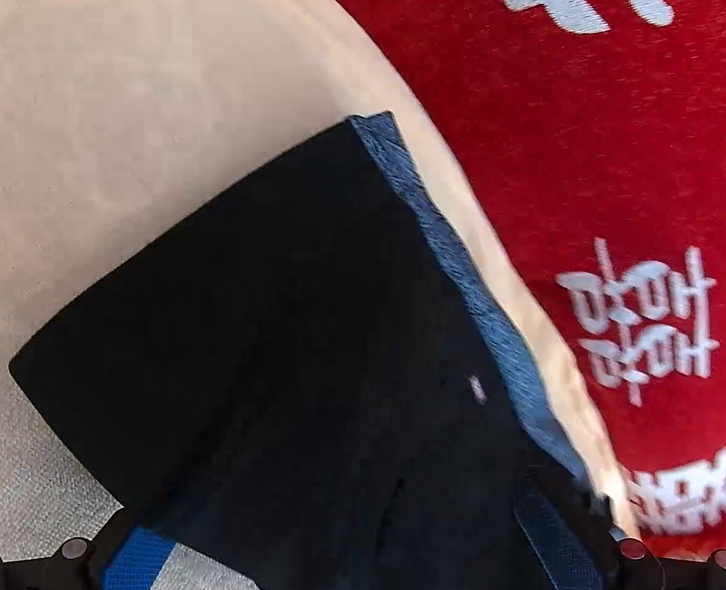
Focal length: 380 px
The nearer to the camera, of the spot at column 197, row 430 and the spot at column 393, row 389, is the spot at column 197, row 430.
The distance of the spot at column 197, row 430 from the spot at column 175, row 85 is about 125 millimeters.
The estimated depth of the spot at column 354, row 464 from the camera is 128 millimeters.
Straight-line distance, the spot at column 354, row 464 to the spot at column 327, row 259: 75 millimeters.
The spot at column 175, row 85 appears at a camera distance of 119 millimeters.
